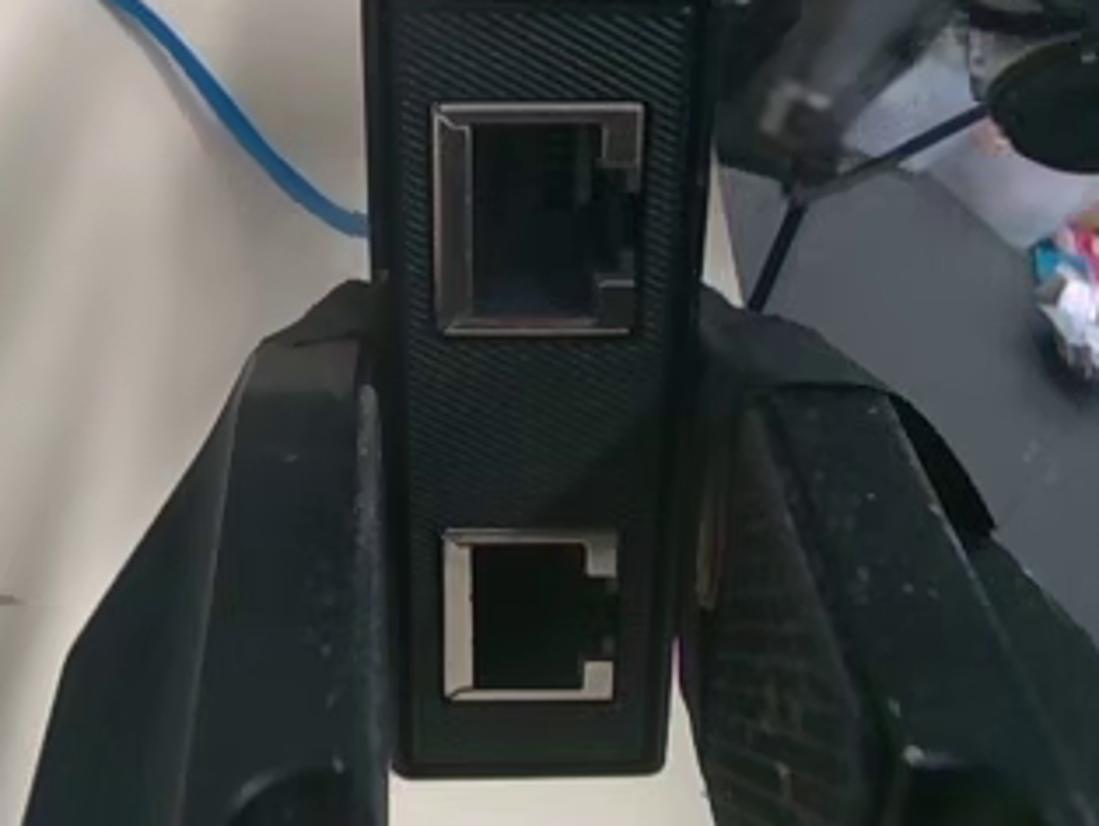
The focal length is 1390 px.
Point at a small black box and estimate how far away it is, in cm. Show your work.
Location: (537, 1)
Edges: (383, 304), (694, 304)
Apparent size = 694 - 383 = 311 px
Real size ≈ 1.9 cm
Depth = focal length · real size / apparent size = 1390 · 1.9 / 311 = 8.5 cm
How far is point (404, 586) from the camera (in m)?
0.088
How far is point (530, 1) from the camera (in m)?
0.079
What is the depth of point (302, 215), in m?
0.330
